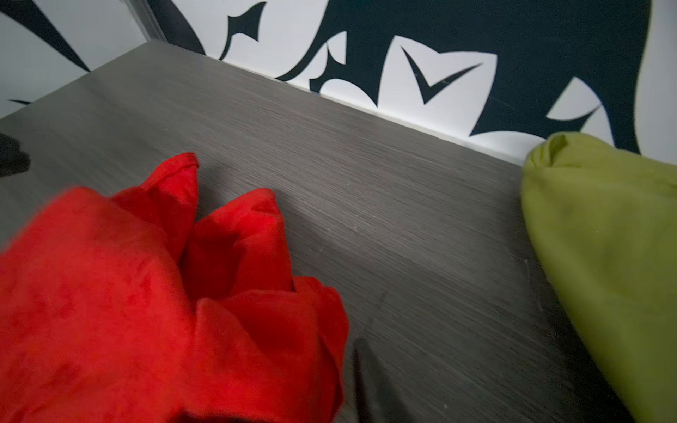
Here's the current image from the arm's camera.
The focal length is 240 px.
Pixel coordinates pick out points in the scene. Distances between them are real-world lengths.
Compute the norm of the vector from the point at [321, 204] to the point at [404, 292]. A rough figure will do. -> Approximately 0.11m
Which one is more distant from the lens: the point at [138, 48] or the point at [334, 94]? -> The point at [138, 48]
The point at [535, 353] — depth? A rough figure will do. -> Approximately 0.16m
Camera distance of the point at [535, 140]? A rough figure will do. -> Approximately 0.25m
